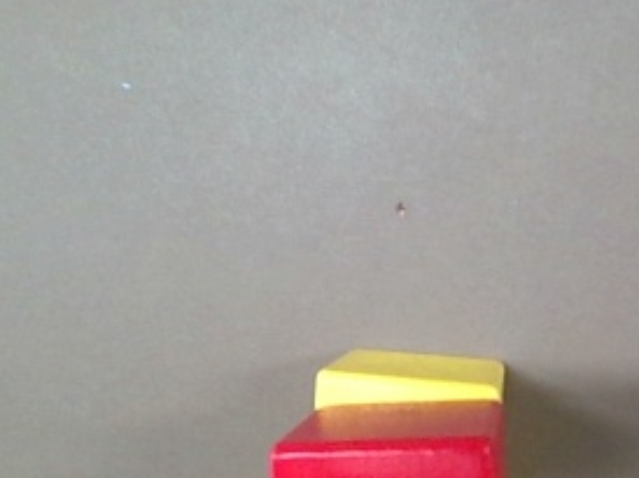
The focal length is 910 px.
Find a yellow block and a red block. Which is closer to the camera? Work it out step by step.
Yellow block: pixel (367, 376), depth ≈ 23.9 cm
Red block: pixel (425, 453), depth ≈ 18.4 cm
Compare the depths: 18.4 < 23.9
Closer to the camera: red block
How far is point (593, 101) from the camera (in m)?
0.273
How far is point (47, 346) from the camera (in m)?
0.298
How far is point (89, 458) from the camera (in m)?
0.301
